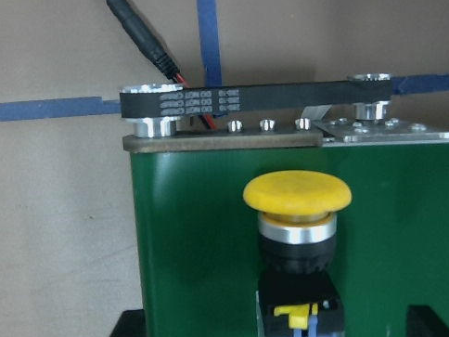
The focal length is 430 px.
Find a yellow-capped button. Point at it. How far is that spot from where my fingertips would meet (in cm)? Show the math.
Where the fingertips would meet: at (272, 317), depth ≈ 16.0 cm
Yellow-capped button: at (280, 193), depth ≈ 16.3 cm
Forward = object depth - fingertip depth = 16.3 - 16.0 = 0.3 cm
Right of the fingertips ≈ 0.3 cm
Down from the fingertips ≈ -4.6 cm
Straight-line distance = √(forward² + right² + down²) = √(0.3² + 0.3² + (-4.6)²) = 4.6 cm
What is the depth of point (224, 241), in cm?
18.2
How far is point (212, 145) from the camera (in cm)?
17.2
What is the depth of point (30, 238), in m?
0.254
